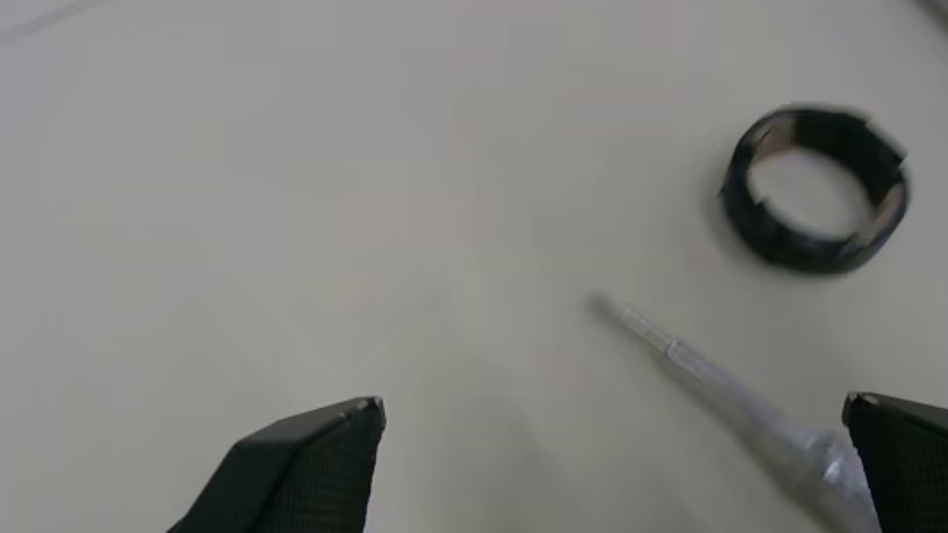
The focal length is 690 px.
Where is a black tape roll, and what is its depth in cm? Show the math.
Position in the image: (841, 136)
Endpoints: (748, 130), (879, 248)
Span in the image = sqrt((879 - 748)^2 + (248 - 130)^2) = 176 px
Real span: about 4.1 cm
Depth = focal length * real span / span in the image = 690 * 4.1 / 176 = 16.1 cm
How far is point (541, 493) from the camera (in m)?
0.14
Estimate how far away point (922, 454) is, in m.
0.08
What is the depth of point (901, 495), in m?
0.09
